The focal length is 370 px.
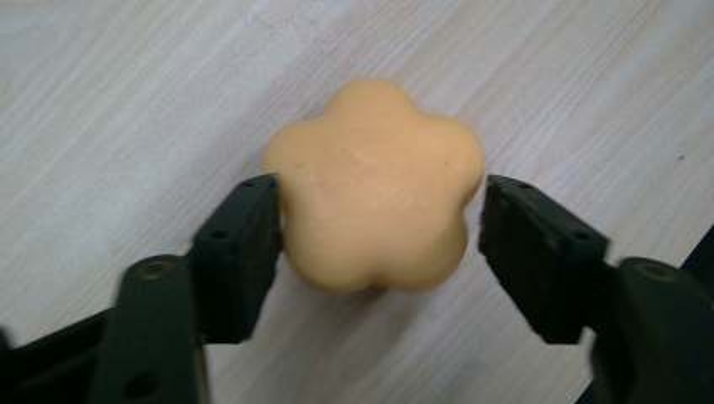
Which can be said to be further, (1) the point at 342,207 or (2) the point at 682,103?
(2) the point at 682,103

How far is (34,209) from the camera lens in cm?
12.3

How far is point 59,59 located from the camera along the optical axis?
128mm

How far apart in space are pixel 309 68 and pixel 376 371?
0.369 ft

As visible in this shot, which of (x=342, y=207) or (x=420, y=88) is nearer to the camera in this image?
(x=342, y=207)

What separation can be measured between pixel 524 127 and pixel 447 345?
8.8cm

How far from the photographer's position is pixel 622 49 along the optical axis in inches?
5.78

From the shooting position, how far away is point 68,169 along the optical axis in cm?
12.5

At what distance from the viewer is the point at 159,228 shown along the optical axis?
0.126m

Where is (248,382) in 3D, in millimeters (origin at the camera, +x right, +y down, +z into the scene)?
(-37, 62, 125)

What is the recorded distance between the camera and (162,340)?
0.177 ft

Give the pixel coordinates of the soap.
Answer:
[376, 186]

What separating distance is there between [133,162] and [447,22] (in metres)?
0.127

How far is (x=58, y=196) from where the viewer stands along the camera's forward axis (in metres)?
0.124

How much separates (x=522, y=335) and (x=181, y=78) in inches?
6.15

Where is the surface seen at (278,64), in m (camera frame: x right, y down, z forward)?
(-0.029, -0.051, 0.134)

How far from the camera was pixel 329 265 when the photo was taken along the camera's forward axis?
0.286ft

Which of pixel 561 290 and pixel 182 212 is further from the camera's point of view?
pixel 182 212
